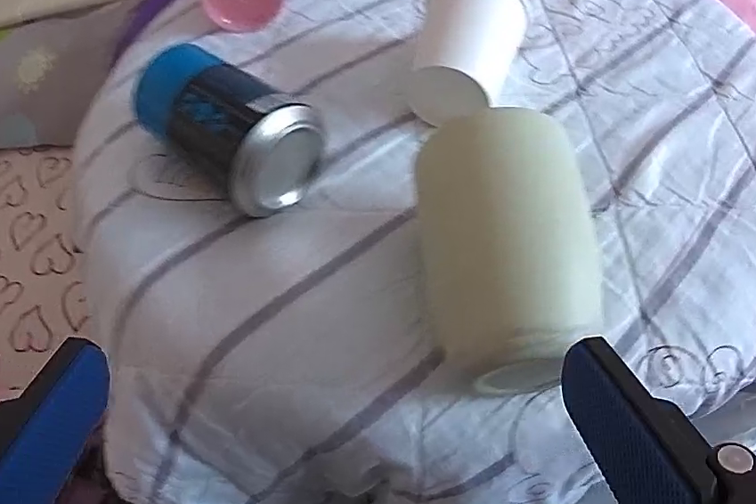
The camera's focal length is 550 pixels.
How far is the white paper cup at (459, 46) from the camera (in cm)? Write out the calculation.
Actual size ≈ 6.0 cm
Opposite edges: (417, 33), (512, 63)
Size in pixels = √((512 − 417)² + (63 − 33)²) = 100 px
Distance from the camera = focal length × actual size / size in pixels = 550 × 6.0 / 100 = 33.0 cm
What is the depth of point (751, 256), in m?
0.229
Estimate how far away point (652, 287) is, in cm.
23.1
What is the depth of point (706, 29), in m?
0.368
